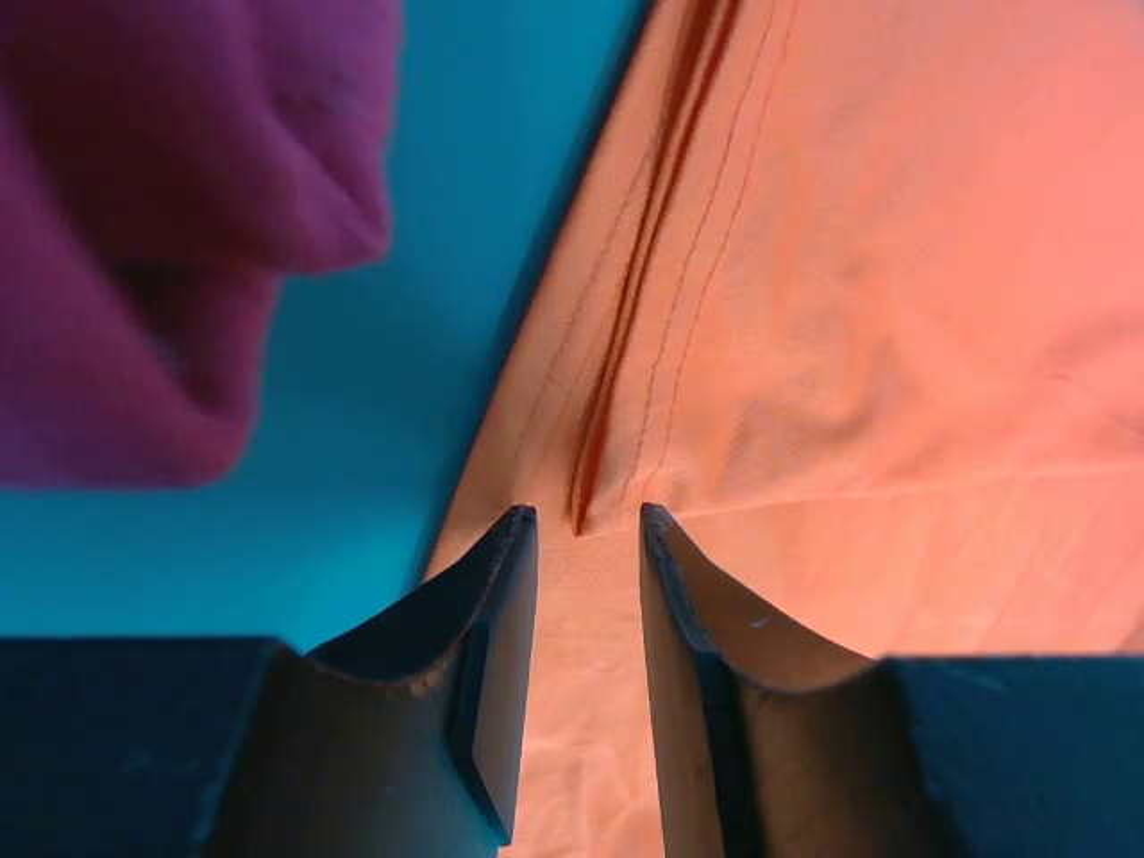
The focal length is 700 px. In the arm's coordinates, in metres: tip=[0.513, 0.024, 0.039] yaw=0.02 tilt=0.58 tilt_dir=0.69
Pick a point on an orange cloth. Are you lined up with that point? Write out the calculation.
Orange cloth: at (835, 322)
Spot straight below the gripper: (566, 498)
Error right in the image ≈ 0.072 m
Error up in the image ≈ 0.030 m
Image right, in the arm's axes = (cos(yaw), sin(yaw)) = (cos(0.02), sin(0.02)) = (1.000, 0.020)
Image up, in the arm's axes = (-sin(yaw), cos(yaw)) = (-0.020, 1.000)
Move = error right * image right + error up * image up = 0.072 * (1.000, 0.020) + 0.030 * (-0.020, 1.000) = (0.071, 0.031) m
Target = tip + move = (0.513, 0.024) + (0.071, 0.031) = (0.584, 0.055) m
Distance to move = sqrt(0.071^2 + 0.031^2) = 0.077 m
Lined up (within 0.02 m)? 0.077 >= 0.02, so no
